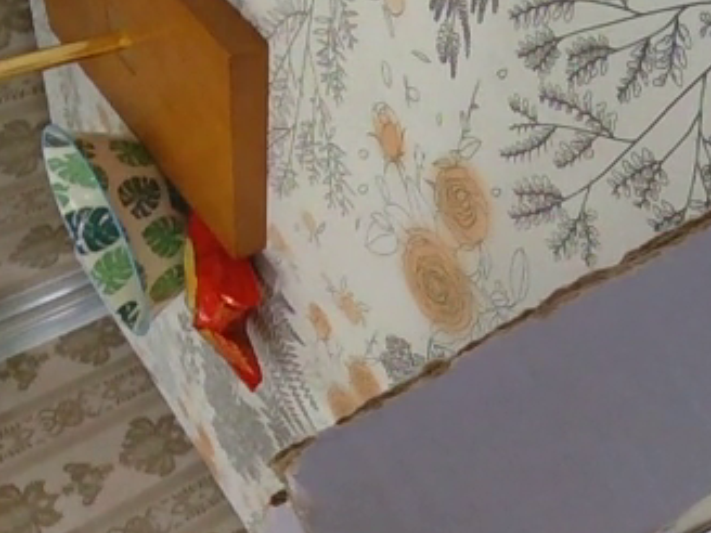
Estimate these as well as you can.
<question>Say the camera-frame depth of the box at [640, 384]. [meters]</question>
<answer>0.100m</answer>
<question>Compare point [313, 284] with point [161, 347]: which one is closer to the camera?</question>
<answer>point [313, 284]</answer>
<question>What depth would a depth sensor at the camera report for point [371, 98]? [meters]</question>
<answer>0.295m</answer>
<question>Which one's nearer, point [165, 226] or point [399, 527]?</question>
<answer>point [399, 527]</answer>
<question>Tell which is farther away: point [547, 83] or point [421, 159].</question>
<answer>point [421, 159]</answer>
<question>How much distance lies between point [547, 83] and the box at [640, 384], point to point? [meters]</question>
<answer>0.137m</answer>
